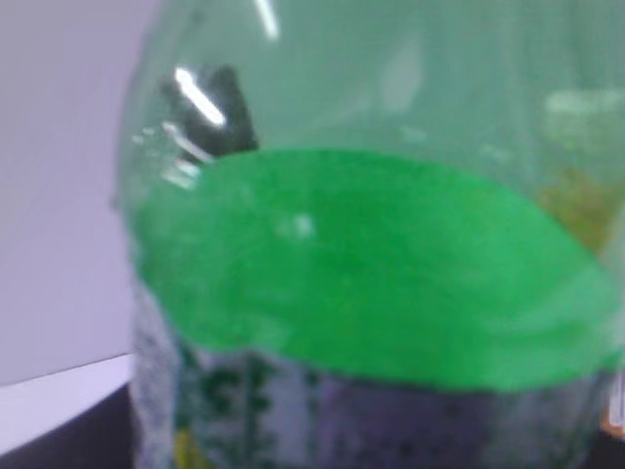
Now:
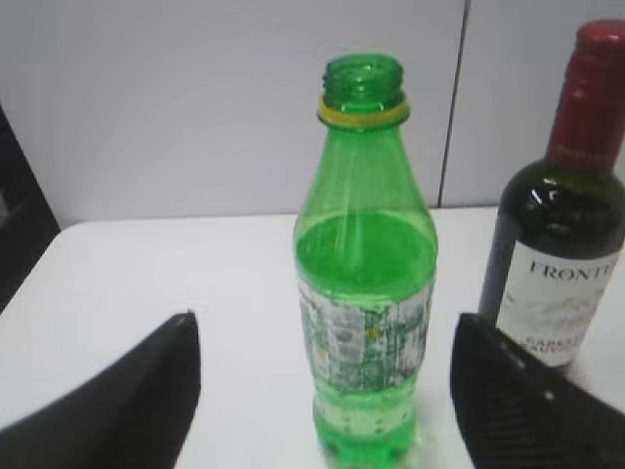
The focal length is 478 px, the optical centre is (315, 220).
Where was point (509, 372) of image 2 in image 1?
on the gripper
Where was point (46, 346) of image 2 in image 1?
out of view
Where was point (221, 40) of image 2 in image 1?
out of view
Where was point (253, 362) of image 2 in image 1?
out of view
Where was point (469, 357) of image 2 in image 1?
on the gripper
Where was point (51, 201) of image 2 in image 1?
out of view
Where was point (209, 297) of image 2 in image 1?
out of view
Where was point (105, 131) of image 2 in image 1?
out of view
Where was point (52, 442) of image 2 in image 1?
on the gripper
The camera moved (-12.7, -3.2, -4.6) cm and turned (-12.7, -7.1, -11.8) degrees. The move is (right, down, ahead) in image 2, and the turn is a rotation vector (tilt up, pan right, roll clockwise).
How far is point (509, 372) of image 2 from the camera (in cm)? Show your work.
In image 1: it moves with the camera, so can't triangulate
Depth ≈ 8.9 cm
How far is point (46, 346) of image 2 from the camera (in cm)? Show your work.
In image 1: out of view, so can't triangulate
Depth ≈ 39.4 cm
